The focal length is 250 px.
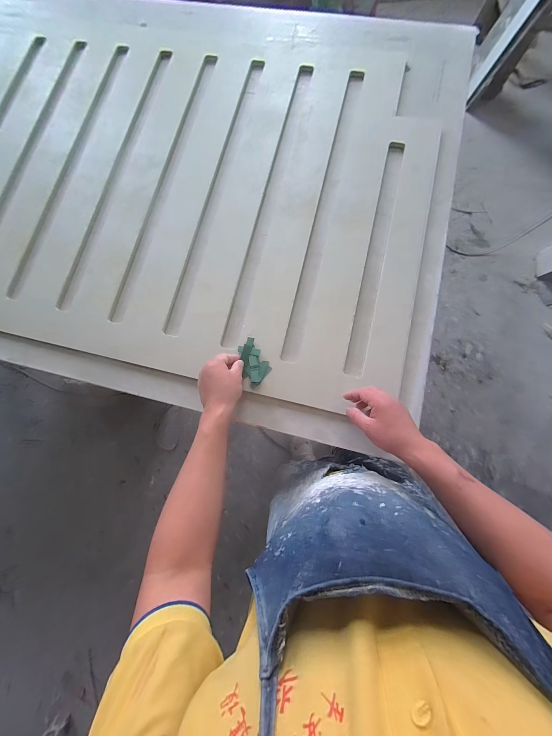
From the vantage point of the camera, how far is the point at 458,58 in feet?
2.161

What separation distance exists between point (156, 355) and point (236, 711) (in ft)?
1.733

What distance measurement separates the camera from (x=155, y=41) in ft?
2.324

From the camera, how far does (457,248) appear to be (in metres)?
1.524

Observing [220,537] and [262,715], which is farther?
[220,537]

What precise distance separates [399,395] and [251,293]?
39.4 cm

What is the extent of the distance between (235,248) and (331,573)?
1.992 feet

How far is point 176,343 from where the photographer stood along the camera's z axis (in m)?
0.561

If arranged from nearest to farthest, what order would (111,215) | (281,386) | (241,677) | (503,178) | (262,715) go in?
(262,715), (241,677), (281,386), (111,215), (503,178)

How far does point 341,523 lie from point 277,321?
40.7cm

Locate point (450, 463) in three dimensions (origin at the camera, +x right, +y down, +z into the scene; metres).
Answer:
(0.252, 0.138, 0.357)

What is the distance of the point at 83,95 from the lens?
67.8 centimetres

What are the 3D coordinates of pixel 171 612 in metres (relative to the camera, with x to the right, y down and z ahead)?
(-0.108, 0.253, 0.256)

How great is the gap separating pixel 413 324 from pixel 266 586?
52.6 centimetres

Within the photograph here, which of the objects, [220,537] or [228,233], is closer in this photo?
[228,233]

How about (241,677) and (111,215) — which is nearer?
(241,677)

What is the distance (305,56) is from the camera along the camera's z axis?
2.220 feet

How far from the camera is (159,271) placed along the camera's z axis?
0.588 metres

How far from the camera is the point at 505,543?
0.308 m

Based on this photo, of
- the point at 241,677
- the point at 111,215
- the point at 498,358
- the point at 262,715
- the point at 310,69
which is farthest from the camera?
the point at 498,358

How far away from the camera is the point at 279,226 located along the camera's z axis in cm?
59.3

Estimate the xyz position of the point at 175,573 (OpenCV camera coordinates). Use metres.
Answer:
(-0.123, 0.252, 0.304)

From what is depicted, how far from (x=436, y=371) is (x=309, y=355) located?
122.4 cm
